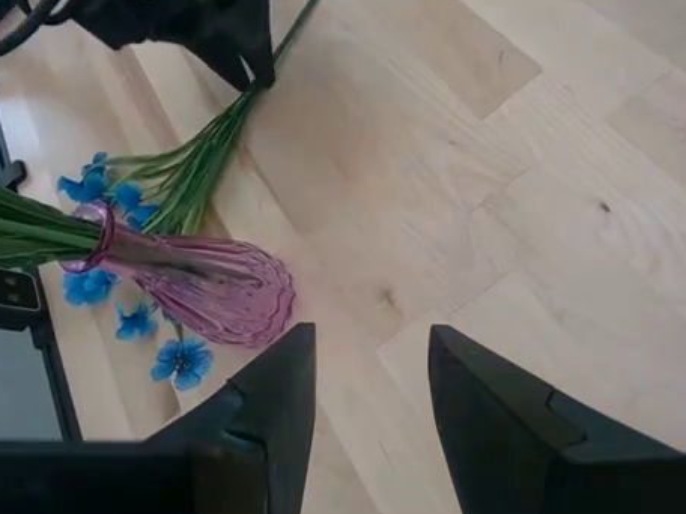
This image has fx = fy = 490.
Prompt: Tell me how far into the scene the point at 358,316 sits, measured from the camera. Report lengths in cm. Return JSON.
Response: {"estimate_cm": 30.9}

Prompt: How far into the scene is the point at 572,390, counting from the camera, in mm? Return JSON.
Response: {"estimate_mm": 252}

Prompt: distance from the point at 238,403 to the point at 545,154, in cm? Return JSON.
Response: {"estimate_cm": 27.5}

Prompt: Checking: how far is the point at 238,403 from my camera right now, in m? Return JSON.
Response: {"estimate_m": 0.067}

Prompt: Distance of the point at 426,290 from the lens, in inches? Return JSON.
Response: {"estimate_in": 11.7}

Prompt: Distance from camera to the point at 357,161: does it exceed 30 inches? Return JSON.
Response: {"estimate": false}

